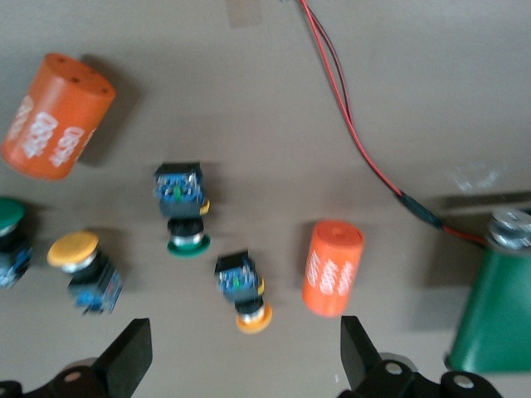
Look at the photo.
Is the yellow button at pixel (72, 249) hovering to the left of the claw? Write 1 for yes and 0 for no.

1

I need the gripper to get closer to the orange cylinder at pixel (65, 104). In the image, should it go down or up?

up

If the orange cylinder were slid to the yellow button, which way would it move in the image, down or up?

down

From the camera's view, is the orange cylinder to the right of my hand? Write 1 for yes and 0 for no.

0

